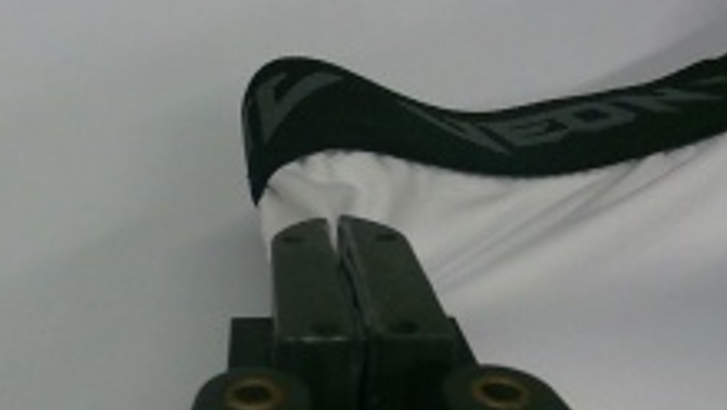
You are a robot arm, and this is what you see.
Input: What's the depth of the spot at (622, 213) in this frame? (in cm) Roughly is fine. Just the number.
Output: 19
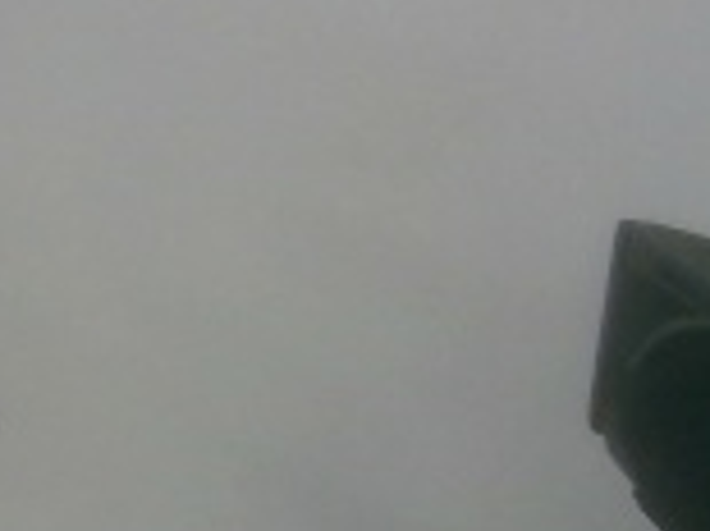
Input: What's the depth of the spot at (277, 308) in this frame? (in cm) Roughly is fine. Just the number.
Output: 22
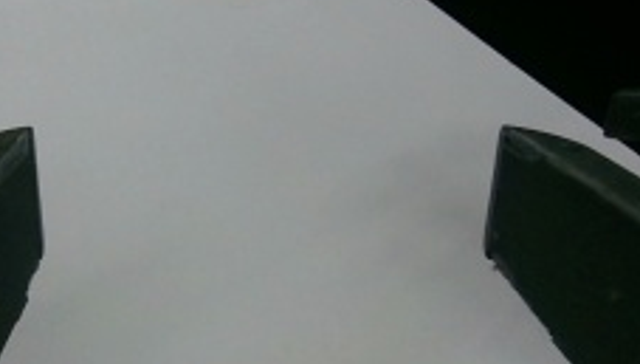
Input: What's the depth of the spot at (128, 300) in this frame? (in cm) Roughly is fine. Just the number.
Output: 26
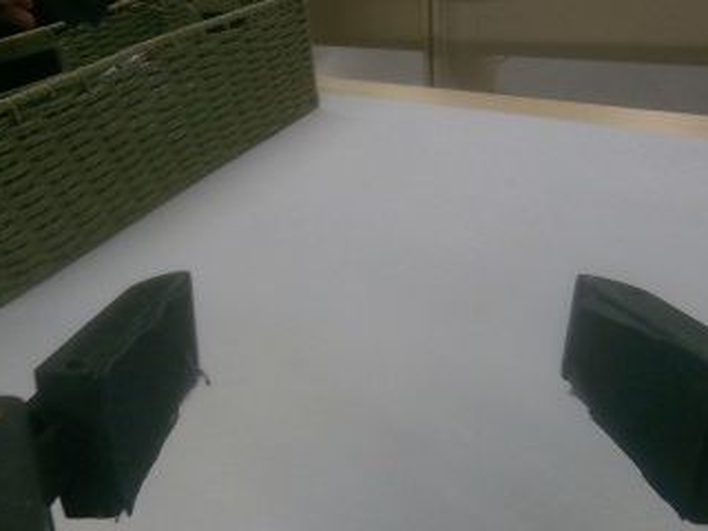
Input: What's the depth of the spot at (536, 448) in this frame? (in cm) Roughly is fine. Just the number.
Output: 20
